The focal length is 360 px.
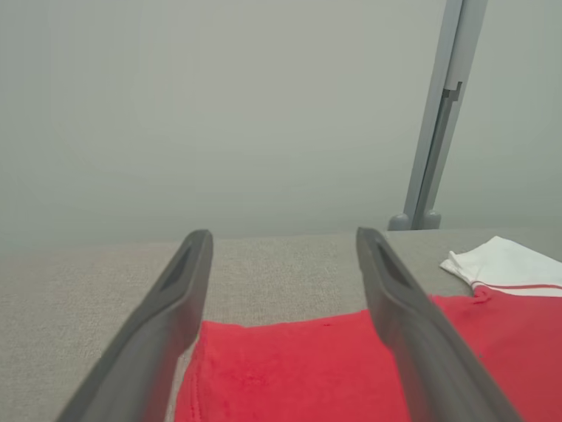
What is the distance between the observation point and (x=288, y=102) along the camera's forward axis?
0.61m

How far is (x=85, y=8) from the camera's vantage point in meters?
0.51

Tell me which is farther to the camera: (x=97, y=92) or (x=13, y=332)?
(x=97, y=92)

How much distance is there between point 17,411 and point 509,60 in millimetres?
824

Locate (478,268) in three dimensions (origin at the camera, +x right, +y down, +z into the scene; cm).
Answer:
(20.6, 6.0, 36.7)

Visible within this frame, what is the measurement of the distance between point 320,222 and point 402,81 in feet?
0.99

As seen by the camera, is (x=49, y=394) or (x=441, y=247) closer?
(x=49, y=394)

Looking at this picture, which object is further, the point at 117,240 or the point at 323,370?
the point at 117,240

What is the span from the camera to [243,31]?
1.827 feet

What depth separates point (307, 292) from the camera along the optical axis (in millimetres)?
335

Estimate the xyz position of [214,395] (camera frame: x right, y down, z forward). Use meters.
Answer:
(-0.042, 0.118, 0.231)

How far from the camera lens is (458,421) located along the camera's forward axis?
55 mm

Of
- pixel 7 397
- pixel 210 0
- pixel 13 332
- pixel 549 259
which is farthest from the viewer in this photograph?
pixel 210 0

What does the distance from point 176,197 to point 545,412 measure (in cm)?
59.0

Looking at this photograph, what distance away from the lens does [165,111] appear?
23.31 inches

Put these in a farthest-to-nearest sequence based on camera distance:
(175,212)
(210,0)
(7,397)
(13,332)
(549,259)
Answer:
(175,212) → (210,0) → (549,259) → (13,332) → (7,397)

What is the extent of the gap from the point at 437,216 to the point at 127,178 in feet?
2.05

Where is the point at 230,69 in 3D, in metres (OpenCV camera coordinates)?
(-0.080, -0.227, 0.579)

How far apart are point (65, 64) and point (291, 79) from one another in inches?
13.60

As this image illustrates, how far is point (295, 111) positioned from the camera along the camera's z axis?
623 millimetres

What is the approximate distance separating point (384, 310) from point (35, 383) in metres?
0.27

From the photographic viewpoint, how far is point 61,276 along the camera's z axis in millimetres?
352

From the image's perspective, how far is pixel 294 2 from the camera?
0.55 m
